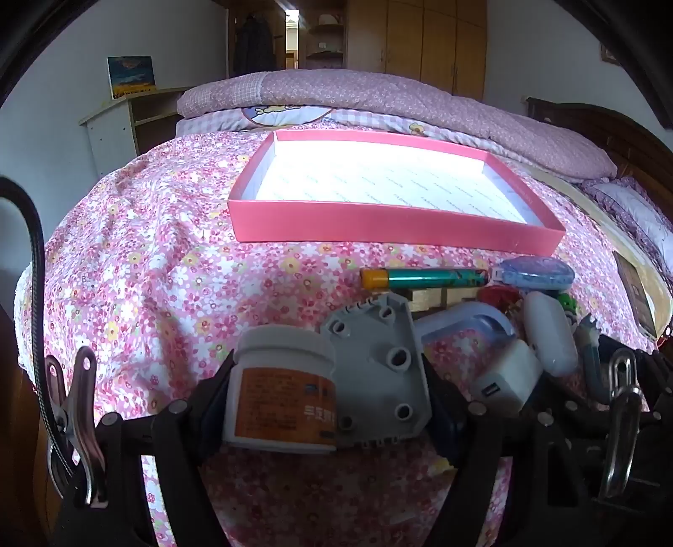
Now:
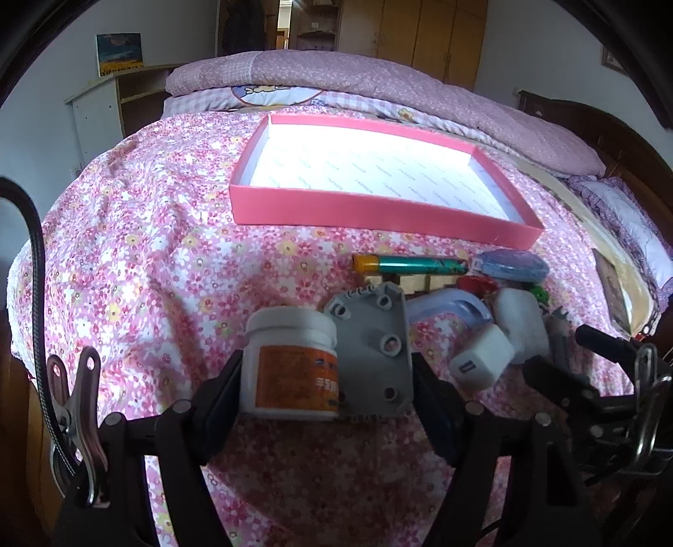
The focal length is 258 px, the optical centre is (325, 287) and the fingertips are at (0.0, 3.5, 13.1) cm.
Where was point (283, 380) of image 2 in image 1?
[266, 407]
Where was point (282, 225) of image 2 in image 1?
[286, 242]
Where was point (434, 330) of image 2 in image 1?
[453, 350]
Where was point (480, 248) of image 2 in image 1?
[500, 257]
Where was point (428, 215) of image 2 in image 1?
[441, 222]
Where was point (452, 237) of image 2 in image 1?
[469, 247]
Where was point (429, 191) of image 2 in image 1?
[443, 200]
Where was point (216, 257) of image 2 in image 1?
[216, 276]
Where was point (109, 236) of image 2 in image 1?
[112, 254]
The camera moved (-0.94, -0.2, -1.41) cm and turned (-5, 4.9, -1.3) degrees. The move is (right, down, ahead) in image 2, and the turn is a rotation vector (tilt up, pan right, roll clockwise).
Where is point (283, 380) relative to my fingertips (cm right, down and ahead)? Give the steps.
Match in image 1: (266, 407)
Lens distortion: small
Corrected for the turn = (266, 407) rotated by (5, -4.9, 1.3) degrees = (242, 381)
Disparity in x = 242 - 283 = -41 px
Pixels from centre = 242 - 325 = -83 px
Depth = (focal length · move right - pixels from centre · move ahead) / disparity = (258 · (-0.94) - (-83) · (-1.41)) / (-41) = (-242.52 - 117.03) / (-41) = -359.55 / (-41) = 8.8 cm
Right of the camera ≈ -1.5 cm
Down from the camera ≈ 3.3 cm
Offset = (right, down, depth) - fingertips = (-1.5, 3.3, 8.8) - (0.0, 3.5, 13.1) = (-1.5, -0.2, -4.3) cm
Would the fingertips close on that exact spot? maybe
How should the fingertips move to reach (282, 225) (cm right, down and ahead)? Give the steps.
Match in image 1: (286, 242)
Lens distortion: small
Corrected for the turn = (286, 242) rotated by (5, -4.9, 1.3) degrees = (263, 216)
Disparity in x = 263 - 282 = -19 px
Pixels from centre = 263 - 325 = -62 px
Depth = (focal length · move right - pixels from centre · move ahead) / disparity = (258 · (-0.94) - (-62) · (-1.41)) / (-19) = (-242.52 - 87.42) / (-19) = -329.94 / (-19) = 17.4 cm
Right of the camera ≈ -3.0 cm
Down from the camera ≈ -4.3 cm
Offset = (right, down, depth) - fingertips = (-3.0, -4.3, 17.4) - (0.0, 3.5, 13.1) = (-3.0, -7.8, 4.3) cm
Would the fingertips close on that exact spot? no
